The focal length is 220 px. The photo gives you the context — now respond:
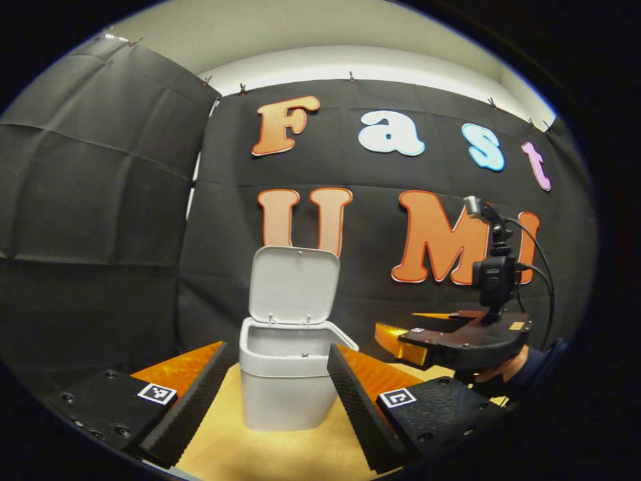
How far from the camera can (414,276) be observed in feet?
2.217

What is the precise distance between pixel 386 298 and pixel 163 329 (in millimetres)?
891

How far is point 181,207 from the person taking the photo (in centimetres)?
76.8

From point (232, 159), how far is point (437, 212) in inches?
35.07

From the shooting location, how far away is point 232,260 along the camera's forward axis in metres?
0.808

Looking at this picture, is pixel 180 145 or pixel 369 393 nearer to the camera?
pixel 369 393

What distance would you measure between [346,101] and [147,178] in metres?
0.942

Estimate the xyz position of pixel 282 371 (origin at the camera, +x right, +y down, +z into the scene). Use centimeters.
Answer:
(-5.2, 25.2, 29.7)

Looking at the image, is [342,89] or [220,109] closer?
[342,89]

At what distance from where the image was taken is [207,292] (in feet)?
2.587

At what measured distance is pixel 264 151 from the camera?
85.4cm

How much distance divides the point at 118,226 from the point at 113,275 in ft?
0.618

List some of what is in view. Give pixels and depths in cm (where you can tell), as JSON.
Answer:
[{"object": "garbage bin", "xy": [288, 391], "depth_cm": 30.7}, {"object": "counter", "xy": [278, 454]}]

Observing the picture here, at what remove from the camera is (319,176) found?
779 mm

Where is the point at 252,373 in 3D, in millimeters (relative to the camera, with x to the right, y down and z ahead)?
(-105, 266, 292)

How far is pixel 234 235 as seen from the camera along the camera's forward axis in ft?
2.685

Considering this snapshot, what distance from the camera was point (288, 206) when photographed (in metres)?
0.791

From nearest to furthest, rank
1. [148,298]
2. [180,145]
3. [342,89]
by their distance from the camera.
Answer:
[148,298] → [180,145] → [342,89]
